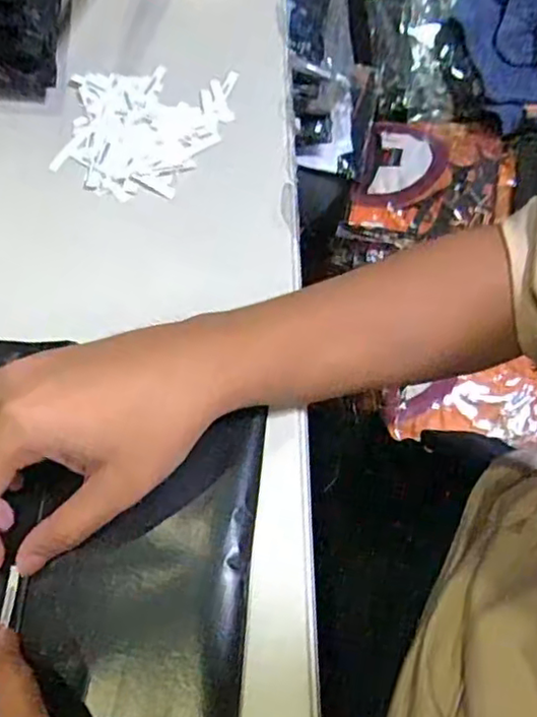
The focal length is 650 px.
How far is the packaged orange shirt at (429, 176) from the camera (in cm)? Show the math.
Edge pixels: (355, 183), (515, 183)
Actual size: about 21.4 cm
Apparent size = 515 - 355 = 160 px
Depth = focal length * actual size / apparent size = 650 * 21.4 / 160 = 86.9 cm
